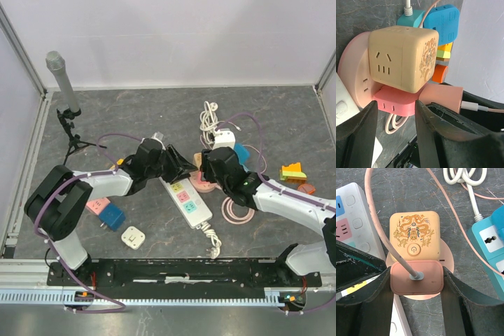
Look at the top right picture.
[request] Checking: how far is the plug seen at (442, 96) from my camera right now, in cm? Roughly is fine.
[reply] Approx. 16 cm
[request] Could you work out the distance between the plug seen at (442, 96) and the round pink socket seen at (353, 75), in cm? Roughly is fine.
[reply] Approx. 9 cm
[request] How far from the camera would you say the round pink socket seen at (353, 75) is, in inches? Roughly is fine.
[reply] Approx. 6 in
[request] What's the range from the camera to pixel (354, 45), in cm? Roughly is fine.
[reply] Approx. 15 cm
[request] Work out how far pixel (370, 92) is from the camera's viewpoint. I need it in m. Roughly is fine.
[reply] Approx. 0.17 m
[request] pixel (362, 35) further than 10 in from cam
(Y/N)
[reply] N
